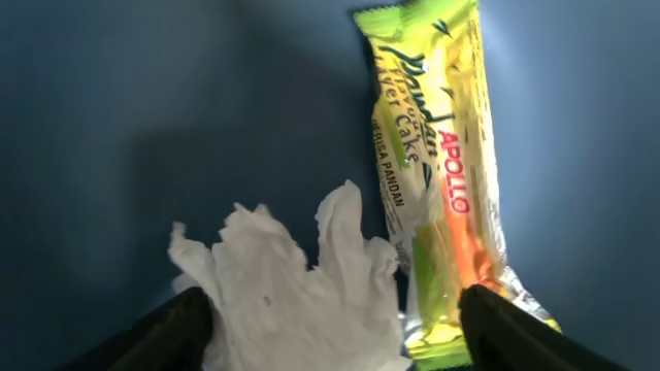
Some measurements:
Could you estimate how far the white tissue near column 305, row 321 is from the camera?
1) 0.09 m
2) 0.02 m
3) 0.04 m
Answer:
1
